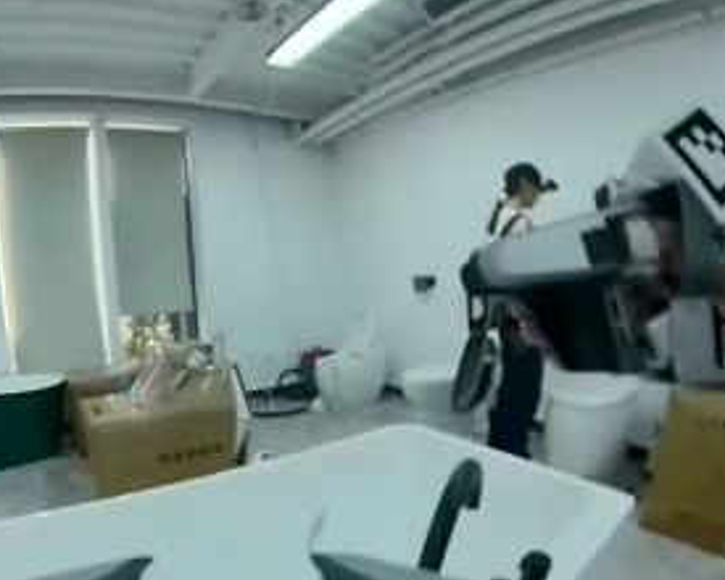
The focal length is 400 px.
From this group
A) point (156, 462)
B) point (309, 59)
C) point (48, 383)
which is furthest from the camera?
point (309, 59)

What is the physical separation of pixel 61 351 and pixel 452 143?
364.1 centimetres

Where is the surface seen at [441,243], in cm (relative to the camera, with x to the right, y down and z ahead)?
(66.6, -38.7, 355.7)

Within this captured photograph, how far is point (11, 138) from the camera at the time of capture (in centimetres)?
231.4

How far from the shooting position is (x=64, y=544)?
558 mm

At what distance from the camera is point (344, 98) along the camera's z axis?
406.0cm

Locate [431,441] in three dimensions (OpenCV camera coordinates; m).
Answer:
(0.234, 0.468, 1.257)

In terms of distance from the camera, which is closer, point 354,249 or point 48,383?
point 48,383

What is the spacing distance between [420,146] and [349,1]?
1.657m

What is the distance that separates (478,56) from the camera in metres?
2.696

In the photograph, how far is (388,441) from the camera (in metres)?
1.267

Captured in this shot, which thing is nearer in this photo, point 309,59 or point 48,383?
point 48,383

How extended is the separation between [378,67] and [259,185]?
4.946ft

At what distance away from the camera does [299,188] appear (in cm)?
414.4

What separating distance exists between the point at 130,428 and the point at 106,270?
69.13 inches

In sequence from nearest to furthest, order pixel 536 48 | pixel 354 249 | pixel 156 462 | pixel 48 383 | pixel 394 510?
pixel 394 510, pixel 156 462, pixel 48 383, pixel 536 48, pixel 354 249

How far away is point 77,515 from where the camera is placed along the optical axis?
1.965 ft

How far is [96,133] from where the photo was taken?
2751 mm

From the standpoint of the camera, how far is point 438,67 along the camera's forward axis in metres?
2.844

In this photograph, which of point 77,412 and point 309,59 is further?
point 309,59

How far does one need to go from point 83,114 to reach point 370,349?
10.779ft

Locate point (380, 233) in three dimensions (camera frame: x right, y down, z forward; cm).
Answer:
(18.3, -54.5, 403.5)

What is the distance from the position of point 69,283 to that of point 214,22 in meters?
2.304
